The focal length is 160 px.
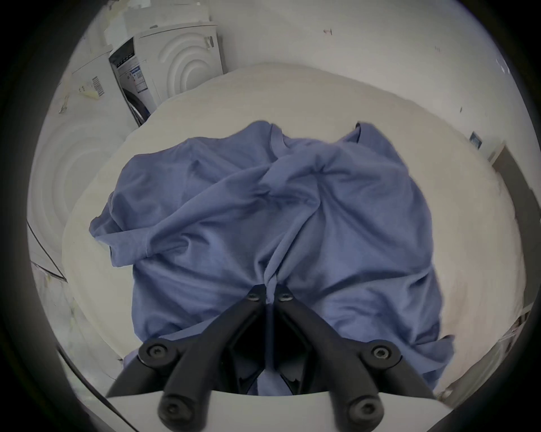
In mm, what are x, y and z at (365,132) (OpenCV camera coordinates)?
(148, -132, 198)

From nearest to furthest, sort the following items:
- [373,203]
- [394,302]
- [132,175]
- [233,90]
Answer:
[394,302] < [373,203] < [132,175] < [233,90]

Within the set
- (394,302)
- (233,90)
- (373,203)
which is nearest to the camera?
(394,302)

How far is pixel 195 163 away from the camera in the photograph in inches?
7.31

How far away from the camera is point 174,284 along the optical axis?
125 mm

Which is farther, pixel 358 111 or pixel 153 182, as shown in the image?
pixel 358 111

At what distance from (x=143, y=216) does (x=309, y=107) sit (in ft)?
1.202

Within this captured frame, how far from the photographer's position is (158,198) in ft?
0.551

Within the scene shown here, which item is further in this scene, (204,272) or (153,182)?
(153,182)

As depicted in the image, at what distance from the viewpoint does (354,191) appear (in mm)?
152

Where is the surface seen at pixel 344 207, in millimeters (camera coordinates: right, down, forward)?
(74, -9, 151)

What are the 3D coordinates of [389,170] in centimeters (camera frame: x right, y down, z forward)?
(13.9, -5.4, 14.9)

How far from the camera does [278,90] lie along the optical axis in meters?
0.347

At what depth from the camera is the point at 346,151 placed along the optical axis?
15.9 centimetres

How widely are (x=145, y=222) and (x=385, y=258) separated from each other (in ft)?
0.880

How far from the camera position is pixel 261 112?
0.910 feet

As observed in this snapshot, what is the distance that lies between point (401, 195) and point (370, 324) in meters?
0.143

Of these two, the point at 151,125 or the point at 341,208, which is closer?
the point at 341,208

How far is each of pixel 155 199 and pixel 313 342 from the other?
21.2 cm

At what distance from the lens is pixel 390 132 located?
263 mm

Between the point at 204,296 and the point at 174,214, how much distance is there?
8.1 centimetres

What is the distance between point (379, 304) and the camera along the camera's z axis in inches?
4.35

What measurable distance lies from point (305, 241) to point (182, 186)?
0.505 feet
